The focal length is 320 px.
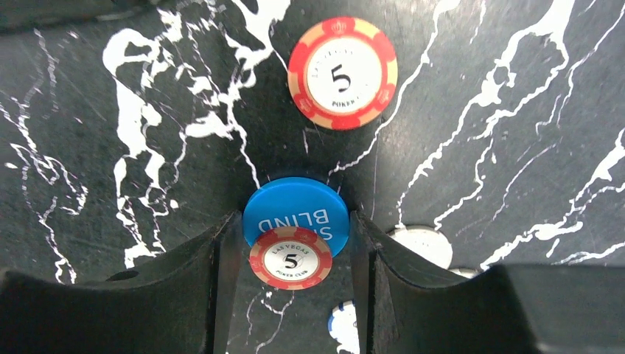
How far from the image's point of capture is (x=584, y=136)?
12.8 centimetres

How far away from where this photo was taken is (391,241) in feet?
0.33

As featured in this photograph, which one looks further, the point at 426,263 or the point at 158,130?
the point at 158,130

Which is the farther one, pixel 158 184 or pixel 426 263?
pixel 158 184

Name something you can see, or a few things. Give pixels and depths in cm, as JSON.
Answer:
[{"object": "small red chip", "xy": [290, 261], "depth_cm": 15.2}, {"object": "blue disc", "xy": [295, 214], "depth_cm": 14.1}]

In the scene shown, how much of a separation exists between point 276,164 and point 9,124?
0.11 m

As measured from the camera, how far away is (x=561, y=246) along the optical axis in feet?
0.52

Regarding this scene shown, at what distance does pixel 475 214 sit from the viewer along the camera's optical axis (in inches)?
5.85

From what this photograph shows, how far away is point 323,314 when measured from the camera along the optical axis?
0.19 meters

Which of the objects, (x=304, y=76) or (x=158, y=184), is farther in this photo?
(x=158, y=184)

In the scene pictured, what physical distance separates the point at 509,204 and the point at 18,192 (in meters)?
0.23

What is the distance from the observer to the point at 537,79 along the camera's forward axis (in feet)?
0.38

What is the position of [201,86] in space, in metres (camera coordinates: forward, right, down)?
(0.121, -0.043, -0.036)

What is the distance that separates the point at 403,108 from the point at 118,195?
0.13 metres

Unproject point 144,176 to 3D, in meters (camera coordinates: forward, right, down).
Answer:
(0.142, -0.075, -0.002)

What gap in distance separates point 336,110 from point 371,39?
0.03m

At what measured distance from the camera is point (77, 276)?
17.6cm

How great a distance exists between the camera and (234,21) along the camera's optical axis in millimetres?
110
